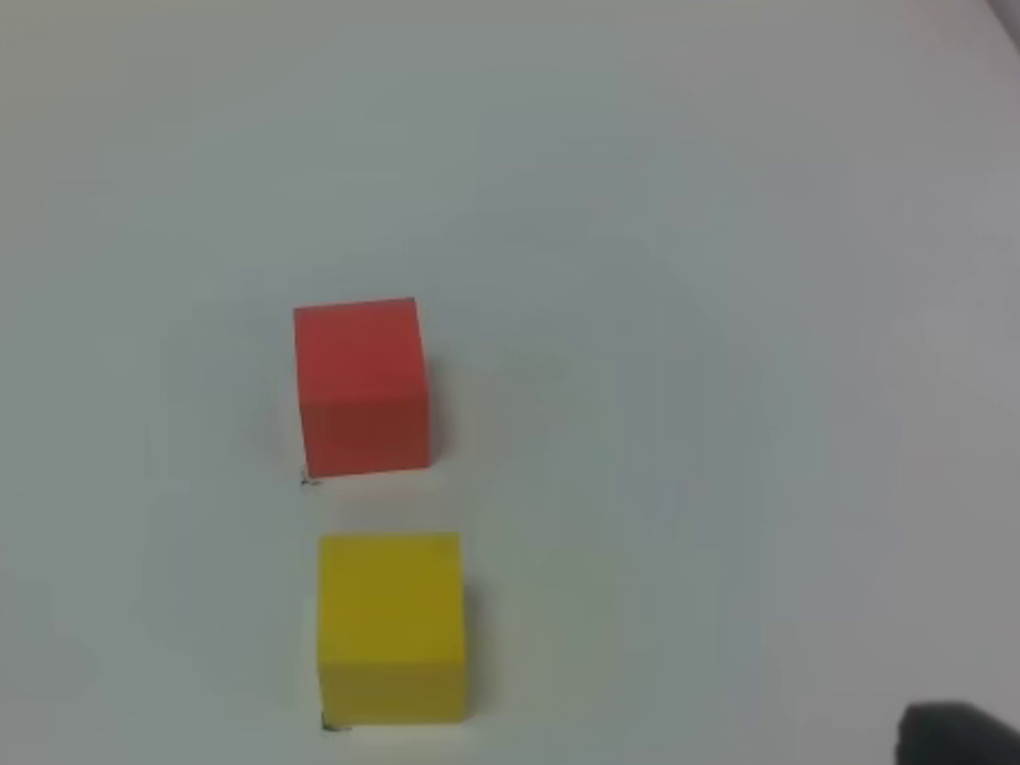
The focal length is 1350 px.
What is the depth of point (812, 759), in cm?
36.6
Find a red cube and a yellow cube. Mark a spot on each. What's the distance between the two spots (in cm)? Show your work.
Red cube: pixel (358, 382), depth: about 40.7 cm
Yellow cube: pixel (395, 626), depth: about 35.8 cm
Difference across the image: about 6.8 cm
Depth difference = 40.7 - 35.8 = 4.9 cm
Distance = sqrt(difference across the image^2 + depth difference^2) = sqrt(6.8^2 + 4.9^2) = 8.4 cm
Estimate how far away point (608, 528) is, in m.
0.416
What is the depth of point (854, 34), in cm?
56.1
